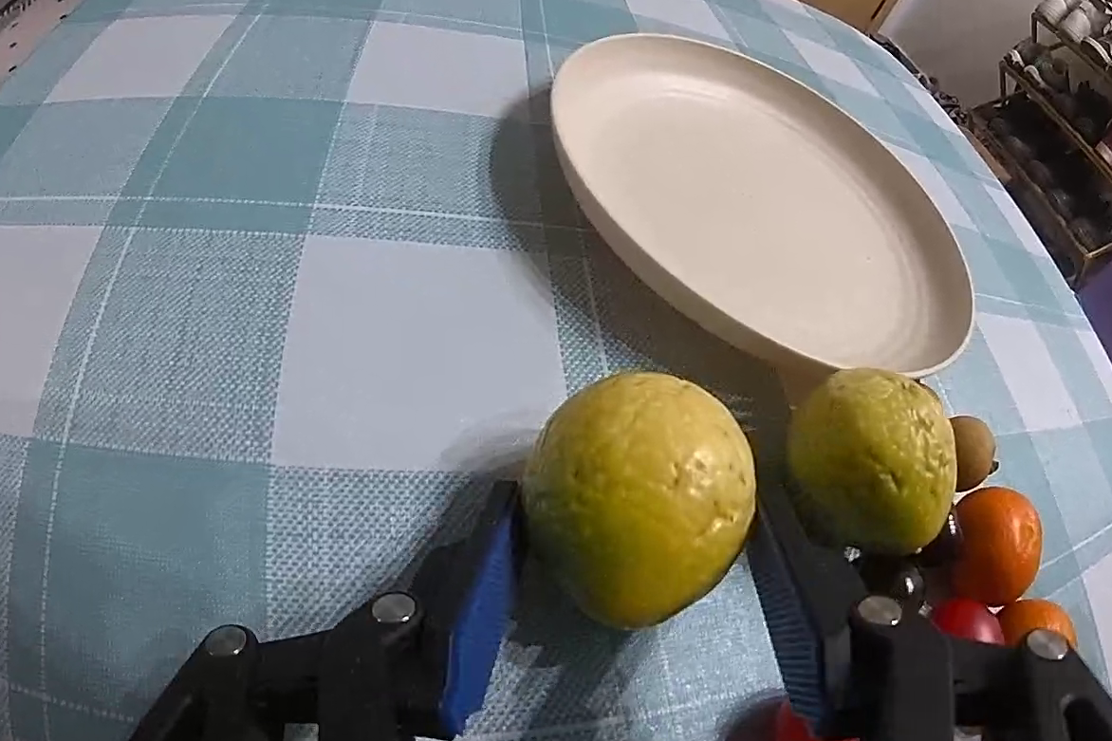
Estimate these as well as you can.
(1) If the camera stays put, does the shoe rack near [1098, 70] need to go right or left to end up horizontally centred?
Solution: Left.
(2) Toward the cream plate near [745, 198], does the red tomato near [966, 619] need to move up or down in the image?
Solution: Up.
(3) To drag the red tomato near [966, 619] across to the shoe rack near [1098, 70], does it go up or down in the image?
Solution: Up.
(4) In the image, is the shoe rack near [1098, 70] down or up with respect to the yellow-green fruit near [639, 472]?
Solution: Up.
(5) The red tomato near [966, 619] doesn't move, so does the shoe rack near [1098, 70] have to travel farther from the camera or closer to the camera to get to it?
Solution: Closer.
(6) With the red tomato near [966, 619] as the goal, is the required motion of the cream plate near [745, 198] to the left or to the right in the image?
Solution: Right.
